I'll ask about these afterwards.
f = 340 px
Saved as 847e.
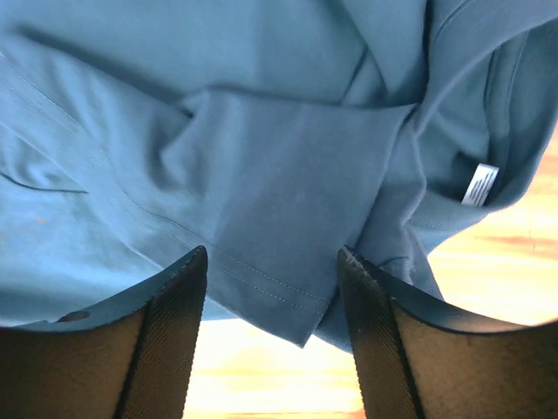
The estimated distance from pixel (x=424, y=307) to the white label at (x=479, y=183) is 119 mm.
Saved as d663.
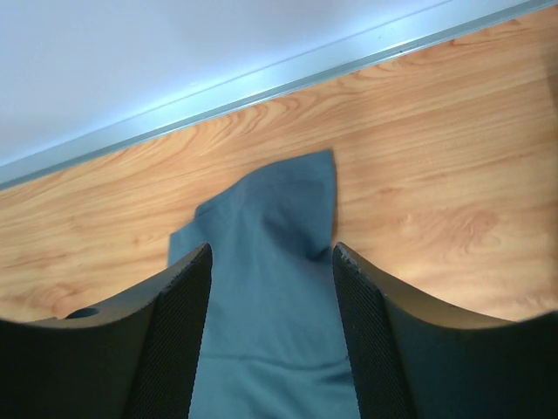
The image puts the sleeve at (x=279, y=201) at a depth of 283 mm.
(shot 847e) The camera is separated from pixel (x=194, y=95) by 163 mm.
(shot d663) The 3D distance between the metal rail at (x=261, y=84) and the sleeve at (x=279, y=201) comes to 110 mm.
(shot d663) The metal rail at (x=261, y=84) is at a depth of 305 mm.
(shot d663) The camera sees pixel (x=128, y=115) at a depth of 352 mm.
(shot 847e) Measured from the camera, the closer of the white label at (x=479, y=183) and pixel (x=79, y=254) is the white label at (x=479, y=183).
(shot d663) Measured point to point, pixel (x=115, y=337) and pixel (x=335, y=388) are 239 mm apart.
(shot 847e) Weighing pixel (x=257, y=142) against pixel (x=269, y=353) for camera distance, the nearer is pixel (x=257, y=142).
